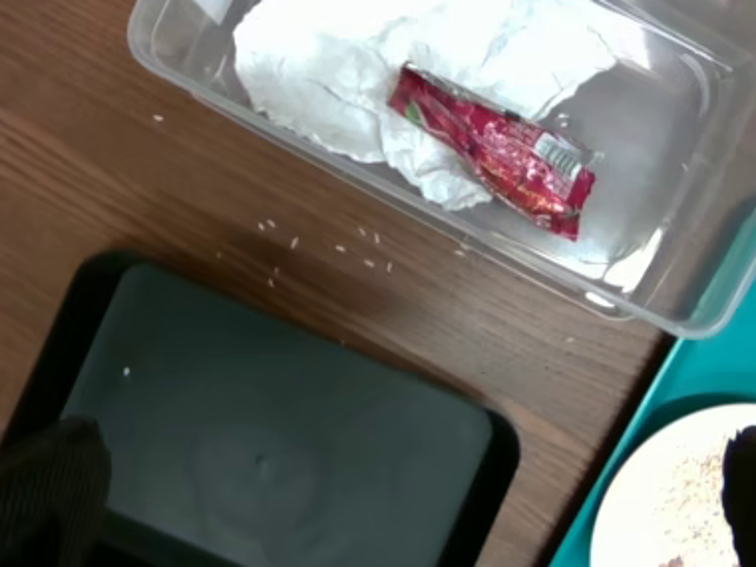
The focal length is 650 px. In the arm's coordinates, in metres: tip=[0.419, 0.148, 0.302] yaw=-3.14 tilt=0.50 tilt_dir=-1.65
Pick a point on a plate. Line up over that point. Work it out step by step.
Plate: at (659, 538)
Where the gripper would land: (397, 299)
Gap right in the picture ≈ 0.163 m
Gap up in the picture ≈ -0.143 m
Picture right, in the arm's axes = (cos(yaw), sin(yaw)) = (cos(-3.14), sin(-3.14)) = (-1.000, -0.002)
Picture up, in the arm's axes = (-sin(yaw), cos(yaw)) = (0.002, -1.000)
Move = gap right × picture right + gap up × picture up = 0.163 × (-1.000, -0.002) + (-0.143) × (0.002, -1.000) = (-0.163, 0.143) m
Target = tip + move = (0.419, 0.148) + (-0.163, 0.143) = (0.256, 0.291) m
Distance to move = √((-0.163)² + 0.143²) = 0.217 m
Already lined up (within 0.02 m)? 0.217 ≥ 0.02, so no
